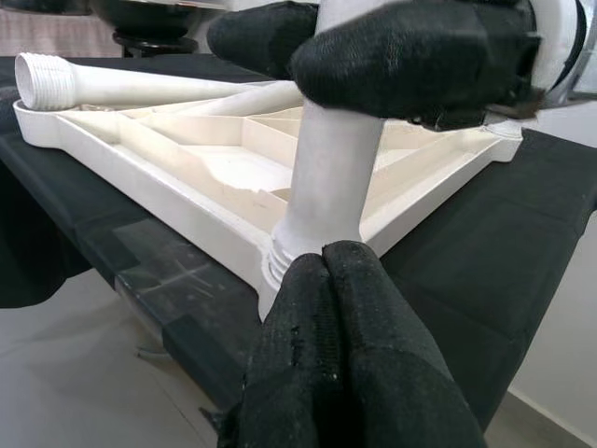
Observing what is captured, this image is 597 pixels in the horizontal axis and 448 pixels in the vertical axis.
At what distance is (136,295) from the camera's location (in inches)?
9.46

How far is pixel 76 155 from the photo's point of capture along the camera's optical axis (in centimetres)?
35.8

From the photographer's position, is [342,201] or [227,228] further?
[227,228]

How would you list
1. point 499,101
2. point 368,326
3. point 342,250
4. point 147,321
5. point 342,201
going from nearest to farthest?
1. point 368,326
2. point 342,250
3. point 499,101
4. point 342,201
5. point 147,321

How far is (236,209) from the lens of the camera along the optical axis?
260 millimetres

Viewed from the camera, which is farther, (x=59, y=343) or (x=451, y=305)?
(x=59, y=343)

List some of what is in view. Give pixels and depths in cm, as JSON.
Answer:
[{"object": "tabletop", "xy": [186, 200], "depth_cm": 26.3}, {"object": "upright leg", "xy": [331, 178], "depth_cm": 15.2}]

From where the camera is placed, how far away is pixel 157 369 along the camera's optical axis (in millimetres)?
904

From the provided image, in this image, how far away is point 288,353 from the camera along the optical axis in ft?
0.198

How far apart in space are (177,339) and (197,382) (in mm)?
27

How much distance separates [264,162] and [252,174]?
35 mm

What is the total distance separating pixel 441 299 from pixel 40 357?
94.9 cm

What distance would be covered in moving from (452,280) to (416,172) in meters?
0.115

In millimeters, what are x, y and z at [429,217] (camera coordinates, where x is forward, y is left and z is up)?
(374, -128, 7)

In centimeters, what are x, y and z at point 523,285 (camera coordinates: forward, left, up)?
(31.1, -18.5, -5.0)

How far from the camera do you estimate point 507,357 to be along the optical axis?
24.4cm

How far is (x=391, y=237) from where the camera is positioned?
289mm

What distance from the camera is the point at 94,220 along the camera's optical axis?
296mm
